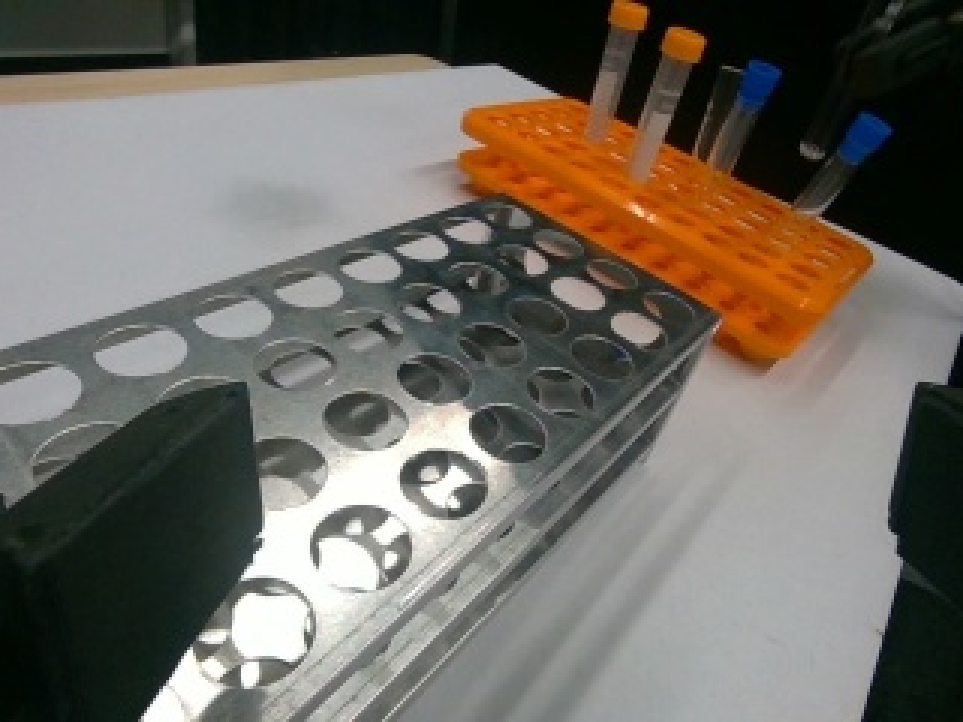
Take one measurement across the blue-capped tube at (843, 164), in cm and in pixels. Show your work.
True size: about 5.7 cm
Opposite edges: (806, 213), (877, 120)
Size in pixels = sqrt((877 - 806)^2 + (213 - 120)^2) = 117 px
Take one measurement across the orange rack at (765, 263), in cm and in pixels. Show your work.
True size: about 23.4 cm
Opposite edges: (464, 129), (828, 310)
Size in pixels = sqrt((828 - 464)^2 + (310 - 129)^2) = 407 px
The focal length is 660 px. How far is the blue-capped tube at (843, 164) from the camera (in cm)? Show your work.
Distance from the camera = focal length * true size / size in pixels = 660 * 5.7 / 117 = 32.2 cm
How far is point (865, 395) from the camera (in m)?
0.354
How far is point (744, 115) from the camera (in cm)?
32.5
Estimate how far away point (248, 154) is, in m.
0.394
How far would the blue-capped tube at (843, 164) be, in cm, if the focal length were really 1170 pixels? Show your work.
Distance from the camera = focal length * true size / size in pixels = 1170 * 5.7 / 117 = 57.0 cm
